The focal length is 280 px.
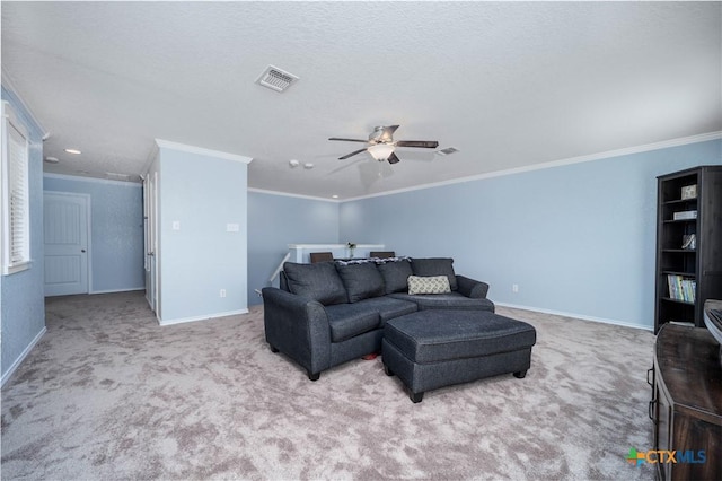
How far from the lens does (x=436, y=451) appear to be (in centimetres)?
146

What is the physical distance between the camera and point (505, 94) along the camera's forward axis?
2.33 m

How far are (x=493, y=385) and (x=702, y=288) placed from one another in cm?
271

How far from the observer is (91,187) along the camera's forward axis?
18.6 feet

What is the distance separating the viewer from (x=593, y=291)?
12.8 feet

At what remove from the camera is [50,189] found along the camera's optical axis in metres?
5.32

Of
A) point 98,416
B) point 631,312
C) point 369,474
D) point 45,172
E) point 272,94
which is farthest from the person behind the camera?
point 45,172

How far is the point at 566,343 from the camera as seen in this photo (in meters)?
3.02

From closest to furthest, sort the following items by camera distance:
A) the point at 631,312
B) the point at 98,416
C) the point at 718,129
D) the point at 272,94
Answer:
the point at 98,416 < the point at 272,94 < the point at 718,129 < the point at 631,312

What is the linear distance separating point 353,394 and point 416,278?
6.08 ft

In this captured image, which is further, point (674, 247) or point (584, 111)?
point (674, 247)

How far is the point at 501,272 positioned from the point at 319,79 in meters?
4.28

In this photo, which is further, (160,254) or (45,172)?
(45,172)

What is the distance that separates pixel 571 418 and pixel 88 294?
25.4 feet

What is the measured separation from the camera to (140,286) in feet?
20.3

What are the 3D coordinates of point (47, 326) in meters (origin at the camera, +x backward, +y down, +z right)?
(-3.42, 1.06, -3.86)

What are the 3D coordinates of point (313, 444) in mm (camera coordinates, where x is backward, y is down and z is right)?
(-1503, 1102, -260)

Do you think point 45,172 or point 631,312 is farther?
point 45,172

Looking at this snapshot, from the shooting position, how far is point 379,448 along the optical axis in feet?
4.83

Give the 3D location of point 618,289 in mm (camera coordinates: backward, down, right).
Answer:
(-3721, 658, 3454)

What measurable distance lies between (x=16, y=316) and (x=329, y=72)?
3.35m

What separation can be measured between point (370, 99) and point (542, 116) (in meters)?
1.75

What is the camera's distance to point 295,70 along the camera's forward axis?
201 cm
